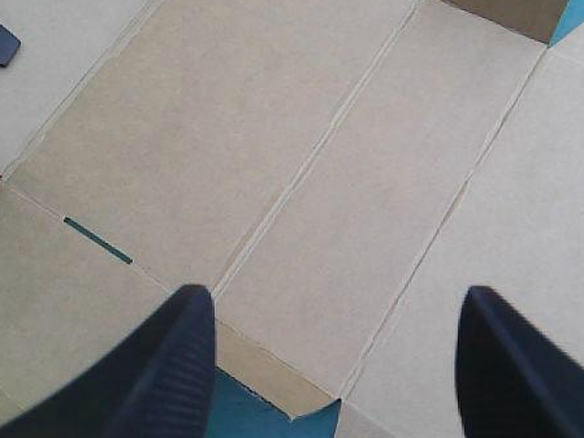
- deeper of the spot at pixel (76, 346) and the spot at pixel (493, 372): The spot at pixel (76, 346)
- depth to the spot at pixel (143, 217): 43.3 cm
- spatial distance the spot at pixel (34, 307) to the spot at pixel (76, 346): 3.9 cm
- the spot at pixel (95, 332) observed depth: 41.4 cm
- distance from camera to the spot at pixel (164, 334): 10.0 cm
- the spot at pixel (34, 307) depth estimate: 42.3 cm
